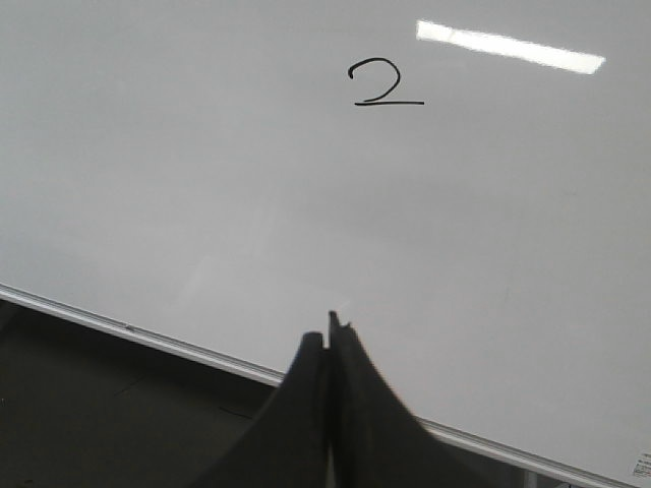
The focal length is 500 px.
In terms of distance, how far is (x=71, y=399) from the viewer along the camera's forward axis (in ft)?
3.966

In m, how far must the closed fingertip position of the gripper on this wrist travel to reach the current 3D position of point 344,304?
0.357

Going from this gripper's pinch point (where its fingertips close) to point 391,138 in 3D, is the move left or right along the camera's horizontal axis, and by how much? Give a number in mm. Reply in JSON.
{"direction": "right", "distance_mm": 54}

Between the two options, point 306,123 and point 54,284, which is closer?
point 306,123

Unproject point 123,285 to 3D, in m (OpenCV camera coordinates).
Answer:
(-0.207, 0.055, 0.523)

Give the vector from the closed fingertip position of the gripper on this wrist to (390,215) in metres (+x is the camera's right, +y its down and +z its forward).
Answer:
(0.056, -0.047, 0.319)

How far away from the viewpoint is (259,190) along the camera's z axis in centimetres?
45.6

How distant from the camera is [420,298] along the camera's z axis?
17.78 inches

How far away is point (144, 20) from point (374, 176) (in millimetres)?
238

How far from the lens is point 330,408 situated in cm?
9.0

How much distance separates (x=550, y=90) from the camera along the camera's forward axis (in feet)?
1.243

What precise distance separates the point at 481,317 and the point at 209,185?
0.899ft

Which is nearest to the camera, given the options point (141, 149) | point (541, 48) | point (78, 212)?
point (541, 48)

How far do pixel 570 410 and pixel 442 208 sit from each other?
0.216 metres

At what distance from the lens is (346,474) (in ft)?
0.251

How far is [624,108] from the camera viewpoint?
1.217 feet

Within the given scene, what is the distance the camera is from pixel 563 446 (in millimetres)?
463

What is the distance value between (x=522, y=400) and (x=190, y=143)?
38.1cm

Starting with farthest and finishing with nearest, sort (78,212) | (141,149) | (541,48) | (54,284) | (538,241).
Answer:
(54,284) > (78,212) > (141,149) > (538,241) > (541,48)

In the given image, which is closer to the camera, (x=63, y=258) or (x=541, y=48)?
(x=541, y=48)

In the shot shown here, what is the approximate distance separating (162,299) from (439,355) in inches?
11.11

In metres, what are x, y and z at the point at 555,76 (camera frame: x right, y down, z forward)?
(0.173, -0.116, 0.375)

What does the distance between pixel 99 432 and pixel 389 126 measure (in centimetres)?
109.2

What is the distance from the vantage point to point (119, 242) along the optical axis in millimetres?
508

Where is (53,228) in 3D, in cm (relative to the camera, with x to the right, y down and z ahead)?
(-27.7, -0.4, 52.1)

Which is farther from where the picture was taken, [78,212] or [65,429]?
[65,429]

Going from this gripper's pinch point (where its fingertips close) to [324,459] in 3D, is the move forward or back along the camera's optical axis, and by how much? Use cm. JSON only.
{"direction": "back", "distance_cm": 4.4}
